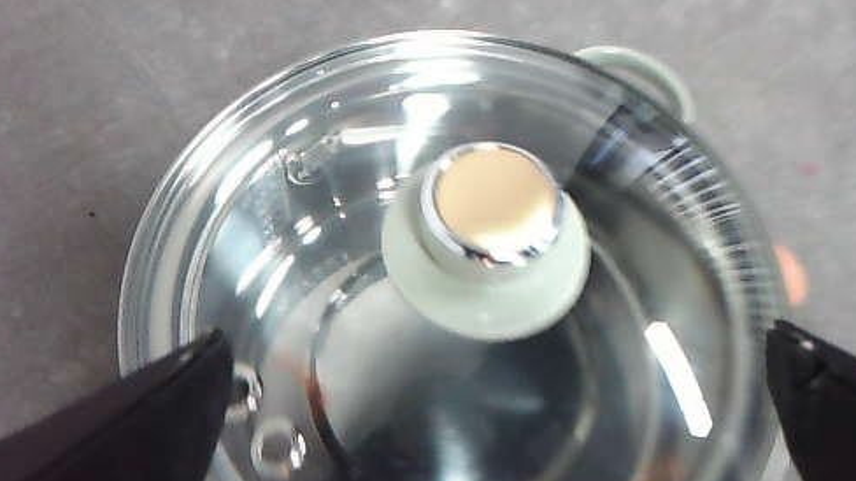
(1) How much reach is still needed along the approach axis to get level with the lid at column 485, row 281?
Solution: Around 107 millimeters
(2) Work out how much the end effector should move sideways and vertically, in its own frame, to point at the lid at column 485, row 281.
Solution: 5 millimeters left, 42 millimeters down
